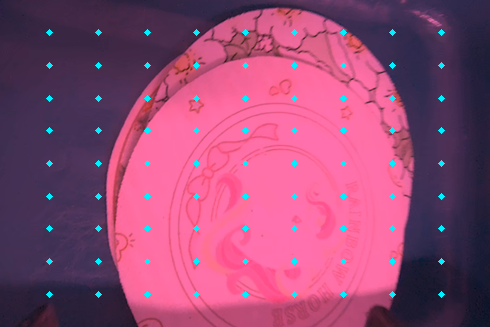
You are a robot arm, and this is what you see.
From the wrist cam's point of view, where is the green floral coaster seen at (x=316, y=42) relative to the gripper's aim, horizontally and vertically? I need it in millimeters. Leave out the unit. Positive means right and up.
[+62, +37]
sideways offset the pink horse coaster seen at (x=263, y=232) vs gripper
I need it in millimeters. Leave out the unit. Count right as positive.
+26
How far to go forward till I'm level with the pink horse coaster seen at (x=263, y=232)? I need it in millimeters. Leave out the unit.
87
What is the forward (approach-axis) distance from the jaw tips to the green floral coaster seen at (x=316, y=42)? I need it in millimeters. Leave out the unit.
153
